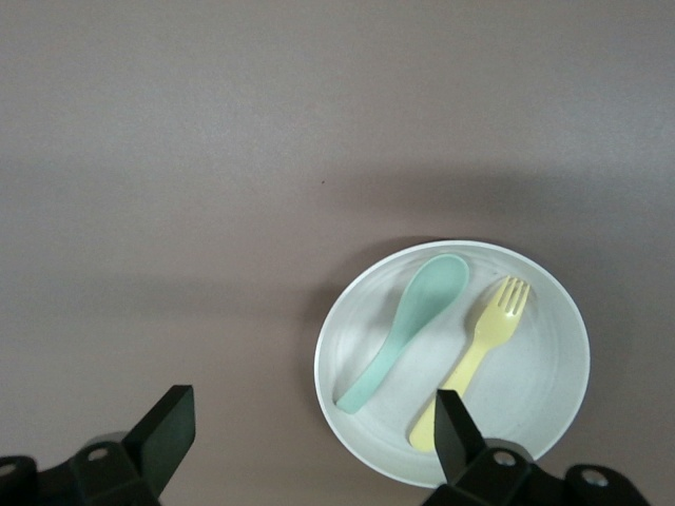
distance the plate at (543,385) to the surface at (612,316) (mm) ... 75
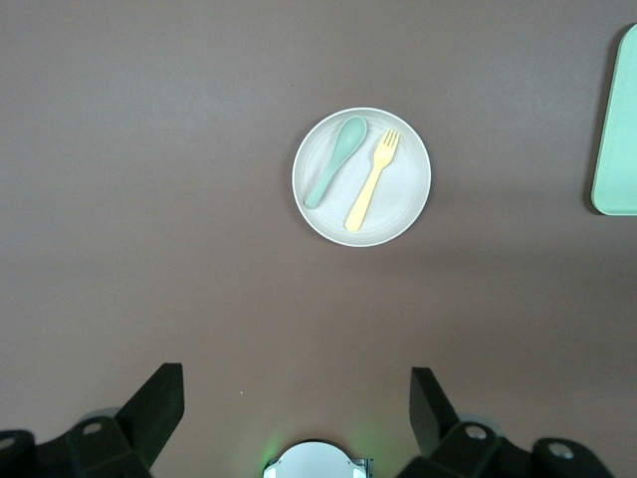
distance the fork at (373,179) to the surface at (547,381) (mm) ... 462
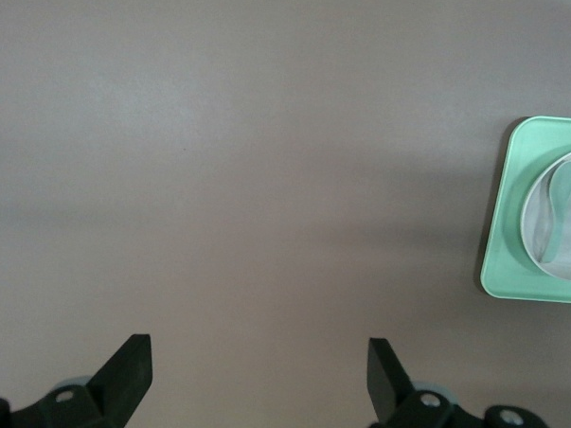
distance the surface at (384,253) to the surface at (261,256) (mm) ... 183
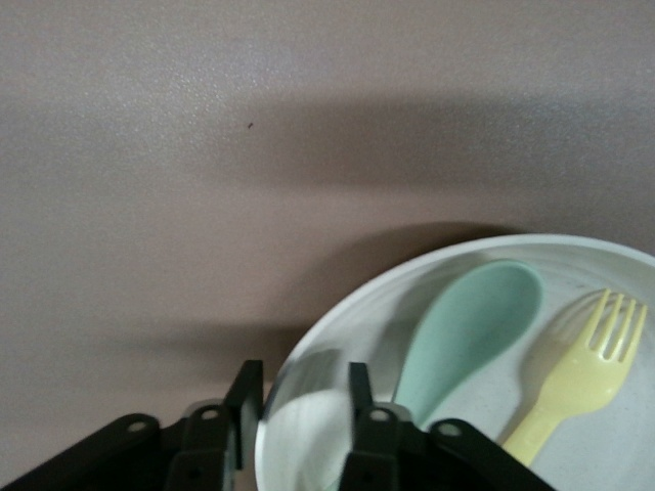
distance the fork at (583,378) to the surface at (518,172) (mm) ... 87
